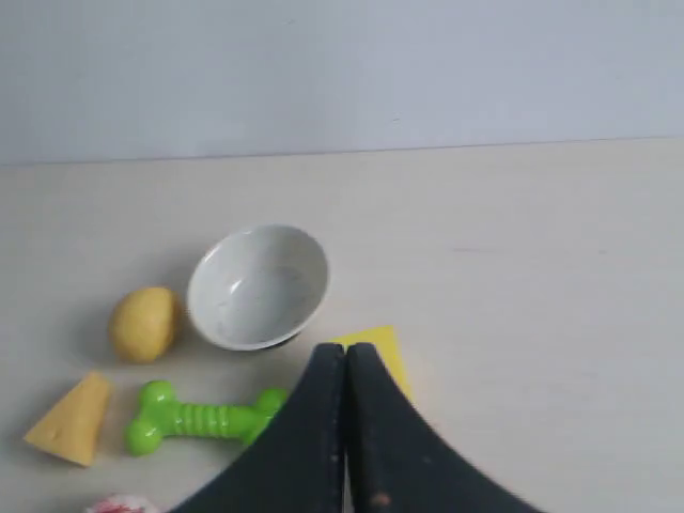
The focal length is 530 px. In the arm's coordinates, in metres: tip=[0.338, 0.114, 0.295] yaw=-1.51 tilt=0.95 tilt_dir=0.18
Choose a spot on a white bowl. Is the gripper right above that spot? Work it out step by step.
White bowl: pixel (258, 284)
Spot straight below the gripper: below the image
Error right in the image ≈ -0.129 m
Error up in the image ≈ 0.206 m
Image right, in the arm's axes = (cos(yaw), sin(yaw)) = (cos(-1.51), sin(-1.51)) = (0.061, -0.998)
Image up, in the arm's axes = (-sin(yaw), cos(yaw)) = (0.998, 0.061)
Move = error right * image right + error up * image up = -0.129 * (0.061, -0.998) + 0.206 * (0.998, 0.061) = (0.198, 0.141) m
Goal = tip + move = (0.338, 0.114) + (0.198, 0.141) = (0.536, 0.255) m
Distance to move = sqrt(0.198^2 + 0.141^2) = 0.243 m
Lined up (within 0.02 m)? 0.243 >= 0.02, so no
